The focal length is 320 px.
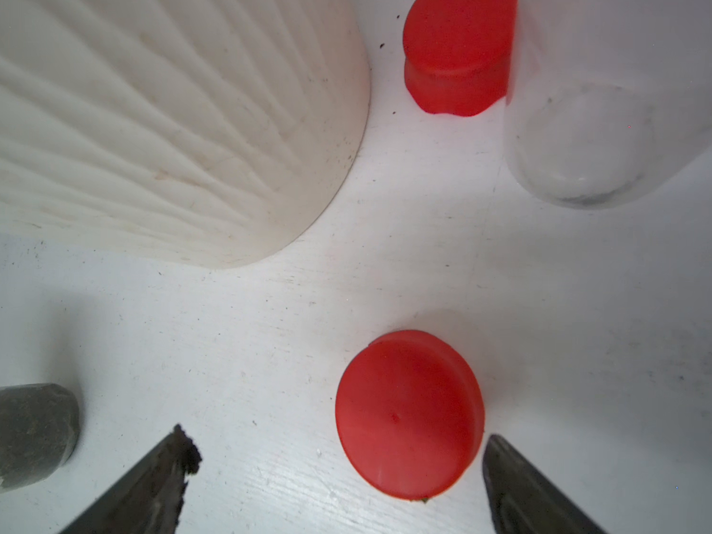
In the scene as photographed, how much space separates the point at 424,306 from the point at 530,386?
0.059 meters

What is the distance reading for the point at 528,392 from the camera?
6.23 inches

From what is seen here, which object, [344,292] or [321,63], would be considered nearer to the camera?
[321,63]

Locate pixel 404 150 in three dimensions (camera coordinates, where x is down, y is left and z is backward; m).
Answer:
(-0.067, -0.029, -0.203)

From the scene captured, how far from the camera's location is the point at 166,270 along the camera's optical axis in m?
0.256

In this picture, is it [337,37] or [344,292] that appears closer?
[337,37]

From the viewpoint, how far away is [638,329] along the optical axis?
0.150m

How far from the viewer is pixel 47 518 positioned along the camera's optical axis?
0.253m

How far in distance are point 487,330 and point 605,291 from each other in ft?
0.174

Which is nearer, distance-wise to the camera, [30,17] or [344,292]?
[30,17]

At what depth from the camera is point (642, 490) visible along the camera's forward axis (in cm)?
13.9

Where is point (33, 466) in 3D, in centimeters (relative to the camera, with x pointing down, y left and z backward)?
(14.4, 25.0, -22.7)

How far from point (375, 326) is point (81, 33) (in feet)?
0.535

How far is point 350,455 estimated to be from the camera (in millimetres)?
149

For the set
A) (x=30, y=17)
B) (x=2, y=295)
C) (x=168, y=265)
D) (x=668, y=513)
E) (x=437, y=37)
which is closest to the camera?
(x=30, y=17)

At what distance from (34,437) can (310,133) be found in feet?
0.978

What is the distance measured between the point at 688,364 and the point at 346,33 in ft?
0.687

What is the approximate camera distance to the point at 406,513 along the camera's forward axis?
0.542ft

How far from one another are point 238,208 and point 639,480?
207 mm

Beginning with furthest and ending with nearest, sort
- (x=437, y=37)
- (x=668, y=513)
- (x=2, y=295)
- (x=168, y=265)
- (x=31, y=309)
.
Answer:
(x=2, y=295), (x=31, y=309), (x=168, y=265), (x=437, y=37), (x=668, y=513)

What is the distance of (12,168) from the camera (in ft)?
0.287

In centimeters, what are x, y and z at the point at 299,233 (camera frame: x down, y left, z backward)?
(-2.1, 3.8, -21.2)

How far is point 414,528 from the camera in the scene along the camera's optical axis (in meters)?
0.163
